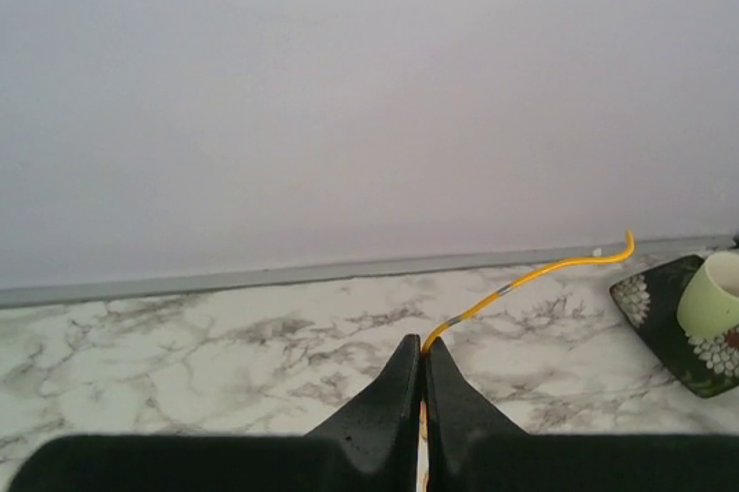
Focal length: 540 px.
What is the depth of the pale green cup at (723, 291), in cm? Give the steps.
Actual span ≈ 9.0 cm
Opposite edges: (707, 258), (738, 323)
Span in pixels = √((738 − 707)² + (323 − 258)²) = 72 px
Depth = focal length × actual span / span in pixels = 540 × 9.0 / 72 = 67.5 cm
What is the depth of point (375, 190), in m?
0.683
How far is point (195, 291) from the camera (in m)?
0.696
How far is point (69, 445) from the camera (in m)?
0.034
